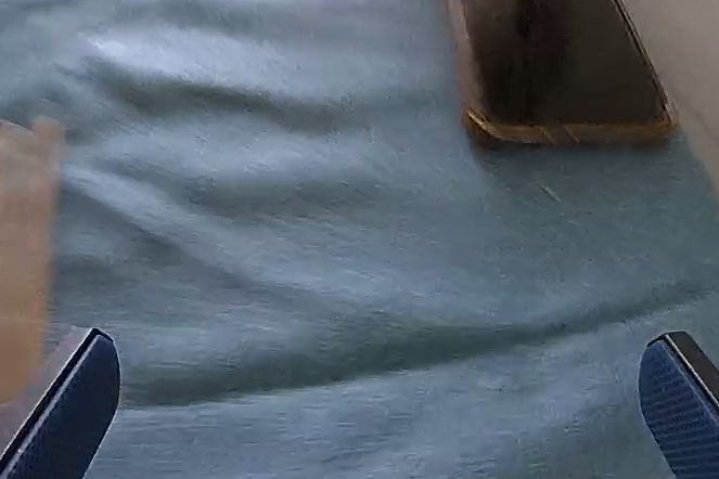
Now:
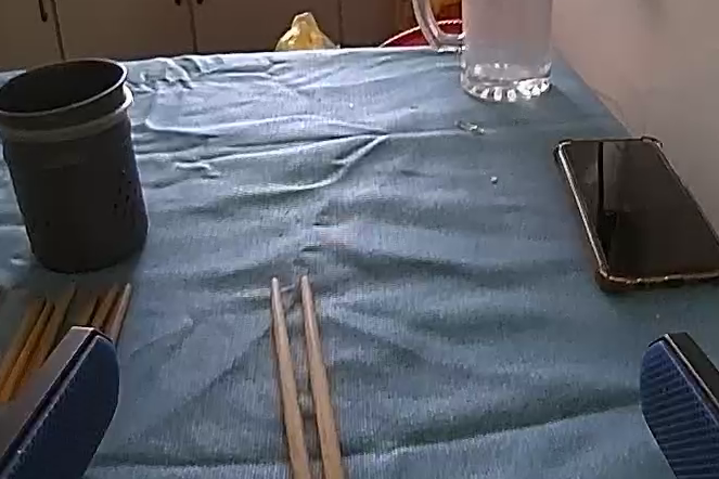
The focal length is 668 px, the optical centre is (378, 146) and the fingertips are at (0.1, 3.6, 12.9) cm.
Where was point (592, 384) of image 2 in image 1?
[434, 313]
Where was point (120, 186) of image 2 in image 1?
out of view
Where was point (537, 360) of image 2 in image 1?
[355, 262]
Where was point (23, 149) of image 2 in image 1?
out of view
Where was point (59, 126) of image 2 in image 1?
out of view
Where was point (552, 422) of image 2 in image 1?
[363, 379]
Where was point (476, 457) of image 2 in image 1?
[238, 434]
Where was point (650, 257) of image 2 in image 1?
[552, 98]
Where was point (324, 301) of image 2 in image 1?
[72, 158]
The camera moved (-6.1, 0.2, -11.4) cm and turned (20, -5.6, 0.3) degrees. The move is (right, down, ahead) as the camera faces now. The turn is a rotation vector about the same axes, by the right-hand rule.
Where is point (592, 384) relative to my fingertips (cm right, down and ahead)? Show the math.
In image 1: (434, 313)
Lens distortion: too large to triangulate
Depth ~ 26.9 cm
Right of the camera ~ 9.4 cm
Down from the camera ~ 10.4 cm
Offset = (right, down, depth) - fingertips = (9.4, 10.4, 26.9) - (0.1, 3.6, 12.9) = (9.3, 6.8, 14.0) cm
Is that point where the fingertips would close? no
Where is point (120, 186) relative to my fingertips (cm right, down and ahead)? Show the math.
In image 1: out of view, so can't triangulate
Depth ~ 34.6 cm
Right of the camera ~ -14.1 cm
Down from the camera ~ 2.2 cm
Offset = (right, down, depth) - fingertips = (-14.1, 2.2, 34.6) - (0.1, 3.6, 12.9) = (-14.2, -1.4, 21.7) cm
Is that point where the fingertips would close? no
